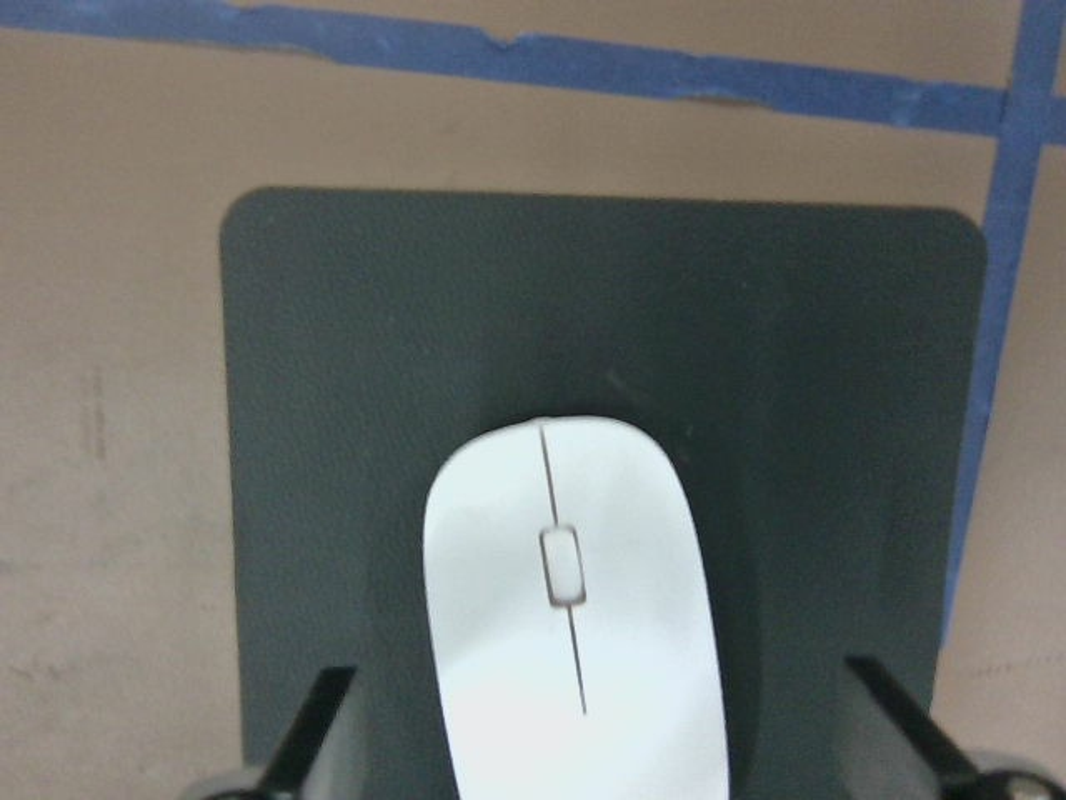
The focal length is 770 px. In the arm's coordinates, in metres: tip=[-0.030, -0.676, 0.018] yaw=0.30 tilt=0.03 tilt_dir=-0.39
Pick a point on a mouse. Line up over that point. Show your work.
Mouse: at (567, 602)
Spot straight below the gripper: (595, 684)
Offset right in the image ≈ -0.006 m
Offset up in the image ≈ 0.019 m
Image right, in the arm's axes = (cos(yaw), sin(yaw)) = (cos(0.30), sin(0.30)) = (0.955, 0.296)
Image up, in the arm's axes = (-sin(yaw), cos(yaw)) = (-0.296, 0.955)
Move = offset right × image right + offset up × image up = -0.006 × (0.955, 0.296) + 0.019 × (-0.296, 0.955) = (-0.011, 0.016) m
Target = tip + move = (-0.030, -0.676) + (-0.011, 0.016) = (-0.041, -0.660) m
Distance to move = √((-0.011)² + 0.016²) = 0.019 m
Lined up already (within 0.02 m)? 0.019 < 0.02, so yes
